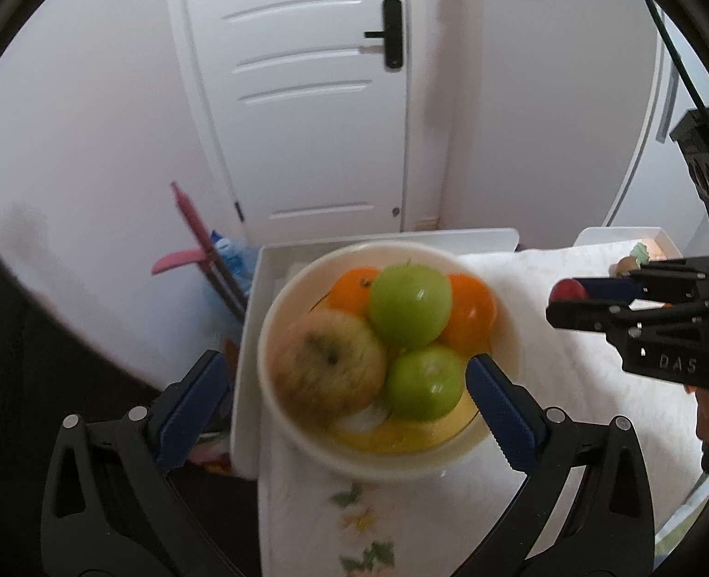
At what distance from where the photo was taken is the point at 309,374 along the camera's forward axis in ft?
0.486

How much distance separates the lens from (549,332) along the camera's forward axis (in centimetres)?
22.2

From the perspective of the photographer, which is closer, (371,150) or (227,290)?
(227,290)

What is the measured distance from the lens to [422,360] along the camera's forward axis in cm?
16.3

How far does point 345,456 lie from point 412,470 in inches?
1.65

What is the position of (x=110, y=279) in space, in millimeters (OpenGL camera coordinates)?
(-557, 10, -468)

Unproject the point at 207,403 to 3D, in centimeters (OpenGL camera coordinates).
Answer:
(-5.3, -4.2, -8.6)

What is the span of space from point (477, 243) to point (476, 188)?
745mm

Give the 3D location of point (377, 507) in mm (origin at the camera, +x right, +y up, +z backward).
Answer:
(16, -148, -148)

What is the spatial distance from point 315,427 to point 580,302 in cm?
18.4

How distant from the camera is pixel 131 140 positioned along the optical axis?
49.0cm

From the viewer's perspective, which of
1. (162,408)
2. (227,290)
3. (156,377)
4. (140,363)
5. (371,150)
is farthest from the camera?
(371,150)

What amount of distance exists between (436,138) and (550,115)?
0.626 m

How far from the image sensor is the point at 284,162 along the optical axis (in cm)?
103.3

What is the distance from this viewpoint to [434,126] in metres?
0.951

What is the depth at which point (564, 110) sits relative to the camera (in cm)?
36.9

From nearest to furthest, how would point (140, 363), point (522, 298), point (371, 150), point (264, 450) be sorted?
point (264, 450), point (522, 298), point (140, 363), point (371, 150)

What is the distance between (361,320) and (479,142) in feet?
2.909

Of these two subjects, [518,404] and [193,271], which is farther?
[193,271]

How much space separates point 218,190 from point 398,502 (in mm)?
1242

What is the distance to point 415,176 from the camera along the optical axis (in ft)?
3.732

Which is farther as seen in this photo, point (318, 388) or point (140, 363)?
point (140, 363)

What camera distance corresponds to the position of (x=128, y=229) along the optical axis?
1.748ft
